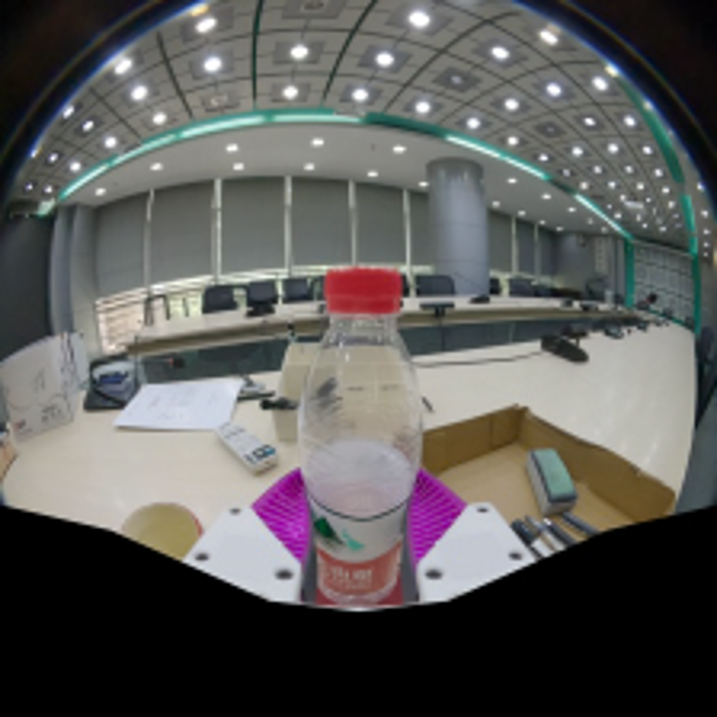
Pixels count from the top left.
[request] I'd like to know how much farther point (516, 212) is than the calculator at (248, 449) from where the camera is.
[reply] 571 cm
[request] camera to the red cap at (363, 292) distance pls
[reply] 9 cm
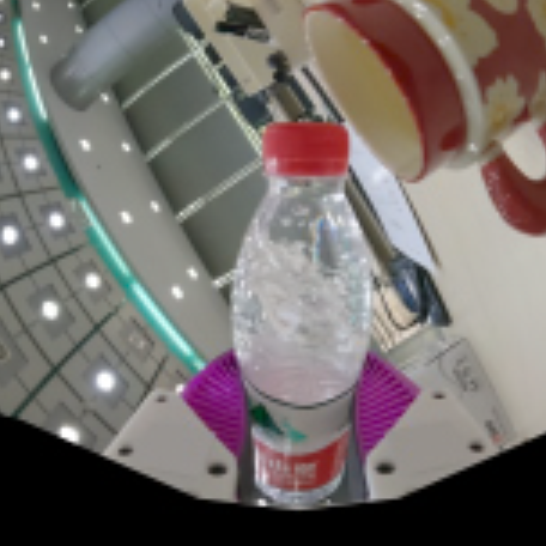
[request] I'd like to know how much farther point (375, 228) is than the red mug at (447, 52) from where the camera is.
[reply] 169 cm
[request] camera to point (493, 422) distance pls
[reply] 51 cm
